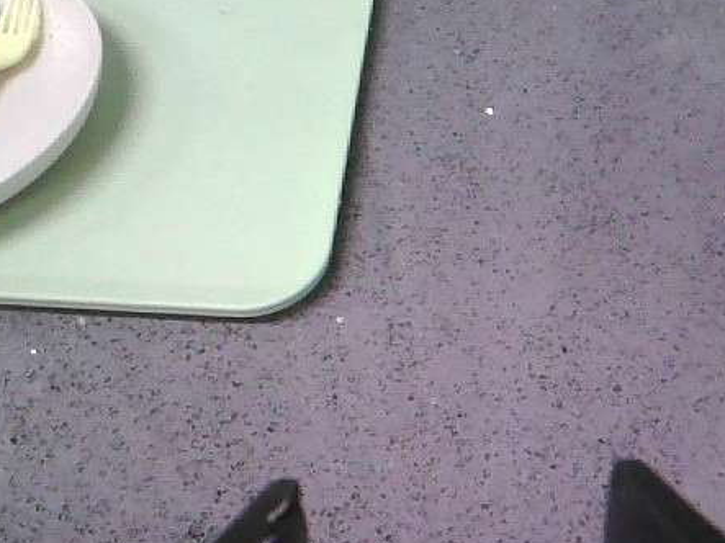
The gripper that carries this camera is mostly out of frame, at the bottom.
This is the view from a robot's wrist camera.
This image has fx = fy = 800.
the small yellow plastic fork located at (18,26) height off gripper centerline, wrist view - Up by 2.4 inches.
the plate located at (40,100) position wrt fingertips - Left by 8.3 inches, up by 1.0 inches and forward by 12.6 inches.
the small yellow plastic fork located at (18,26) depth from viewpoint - 17.0 inches.
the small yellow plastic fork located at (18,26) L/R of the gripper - Left.
